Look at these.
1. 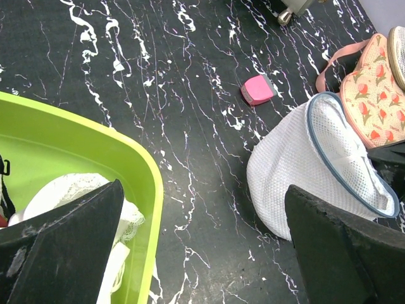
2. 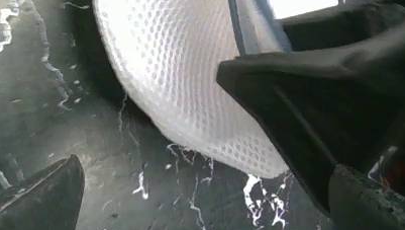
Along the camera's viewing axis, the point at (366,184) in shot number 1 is 296 mm out.
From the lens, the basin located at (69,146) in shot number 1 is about 303 mm away.
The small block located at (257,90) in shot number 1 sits 447 mm from the camera.
